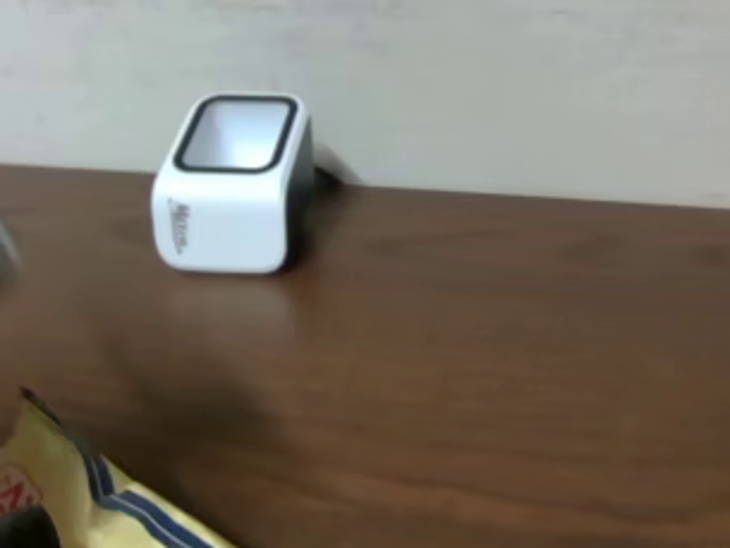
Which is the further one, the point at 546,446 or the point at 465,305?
the point at 465,305

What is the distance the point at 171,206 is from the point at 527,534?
300mm

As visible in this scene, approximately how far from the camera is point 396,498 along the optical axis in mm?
325

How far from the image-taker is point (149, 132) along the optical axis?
2.150 ft

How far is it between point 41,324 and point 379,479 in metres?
0.242

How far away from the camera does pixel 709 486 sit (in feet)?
1.029

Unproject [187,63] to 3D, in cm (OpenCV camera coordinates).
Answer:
(-13.5, -16.2, 61.7)

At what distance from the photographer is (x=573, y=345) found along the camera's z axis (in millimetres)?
411

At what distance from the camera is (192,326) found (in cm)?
45.6

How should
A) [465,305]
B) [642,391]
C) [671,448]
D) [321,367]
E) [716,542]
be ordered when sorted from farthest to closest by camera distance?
[465,305] → [321,367] → [642,391] → [671,448] → [716,542]

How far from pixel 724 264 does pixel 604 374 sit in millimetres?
150

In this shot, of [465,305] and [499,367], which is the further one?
[465,305]

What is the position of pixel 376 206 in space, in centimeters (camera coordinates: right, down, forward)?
(1.0, -5.0, 58.5)

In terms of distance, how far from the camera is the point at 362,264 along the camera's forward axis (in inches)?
19.96

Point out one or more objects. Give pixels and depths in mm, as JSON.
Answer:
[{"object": "white wall", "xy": [642, 5], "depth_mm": 503}]

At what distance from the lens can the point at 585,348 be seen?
408 mm

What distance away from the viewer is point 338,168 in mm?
622

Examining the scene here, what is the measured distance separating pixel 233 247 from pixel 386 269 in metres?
0.097
